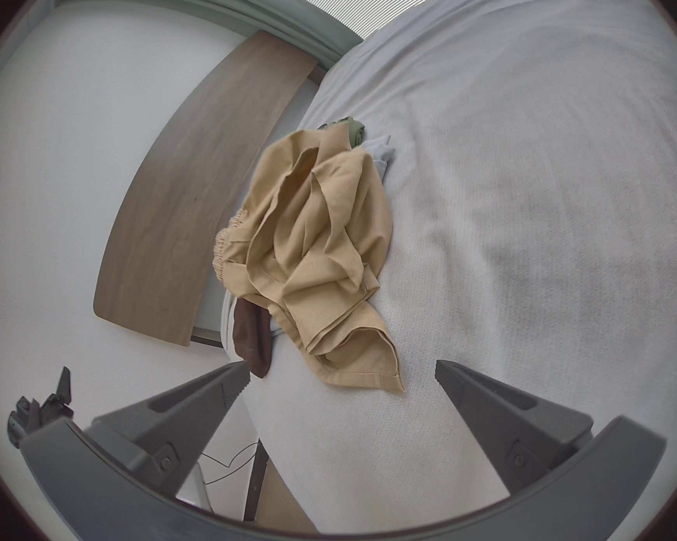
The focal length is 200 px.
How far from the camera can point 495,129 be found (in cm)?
12.1

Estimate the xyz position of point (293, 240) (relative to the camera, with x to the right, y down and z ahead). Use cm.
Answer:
(-4.3, -2.9, 19.0)

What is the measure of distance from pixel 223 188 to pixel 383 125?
63.6 centimetres

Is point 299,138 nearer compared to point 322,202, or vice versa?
point 322,202

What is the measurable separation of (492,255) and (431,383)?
9.2 centimetres

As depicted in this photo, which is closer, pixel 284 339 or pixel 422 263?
pixel 422 263

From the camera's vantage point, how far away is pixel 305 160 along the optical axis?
0.598 feet

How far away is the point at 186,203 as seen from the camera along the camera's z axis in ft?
1.906

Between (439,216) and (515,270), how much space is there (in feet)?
0.242

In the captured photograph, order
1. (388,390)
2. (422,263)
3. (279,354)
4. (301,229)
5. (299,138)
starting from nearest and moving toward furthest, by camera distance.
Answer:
(388,390)
(422,263)
(301,229)
(299,138)
(279,354)

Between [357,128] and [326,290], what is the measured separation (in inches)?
9.91

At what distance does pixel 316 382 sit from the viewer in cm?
20.2

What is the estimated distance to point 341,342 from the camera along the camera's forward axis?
17.2 centimetres

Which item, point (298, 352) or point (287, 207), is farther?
point (298, 352)

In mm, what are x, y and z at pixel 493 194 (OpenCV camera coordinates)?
(113, -54, 118)

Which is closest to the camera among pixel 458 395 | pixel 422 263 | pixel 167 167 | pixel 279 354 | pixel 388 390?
pixel 458 395

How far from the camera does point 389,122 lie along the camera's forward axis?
241 millimetres

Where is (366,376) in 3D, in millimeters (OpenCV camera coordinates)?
(21, 83, 146)

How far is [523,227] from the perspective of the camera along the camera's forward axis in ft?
0.322

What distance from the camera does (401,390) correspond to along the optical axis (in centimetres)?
12.6

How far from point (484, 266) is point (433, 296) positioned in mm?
41

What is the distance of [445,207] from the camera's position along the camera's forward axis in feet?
0.487

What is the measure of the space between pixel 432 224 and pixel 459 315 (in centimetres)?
7.7
